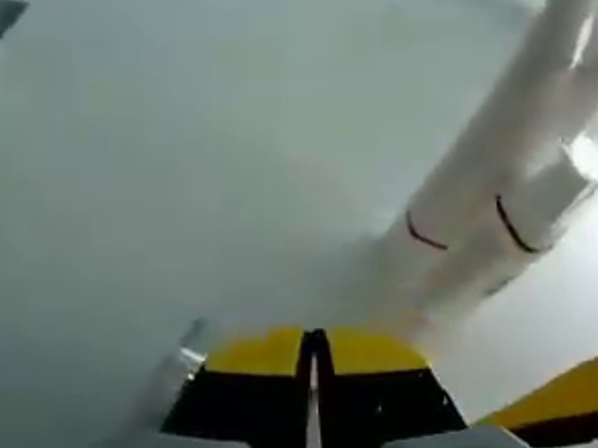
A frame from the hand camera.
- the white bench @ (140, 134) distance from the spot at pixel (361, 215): 13.4 centimeters.
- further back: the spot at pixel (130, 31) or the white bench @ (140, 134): The spot at pixel (130, 31).
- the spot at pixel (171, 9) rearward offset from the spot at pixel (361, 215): 5.9 centimeters.
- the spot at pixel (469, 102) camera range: 40.3 centimeters.
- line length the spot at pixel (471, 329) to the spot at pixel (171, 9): 32.0 centimeters.
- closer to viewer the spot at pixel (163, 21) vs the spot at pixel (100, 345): The spot at pixel (100, 345).
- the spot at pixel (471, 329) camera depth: 22.6 centimeters.
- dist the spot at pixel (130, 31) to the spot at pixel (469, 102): 32.7 centimeters.
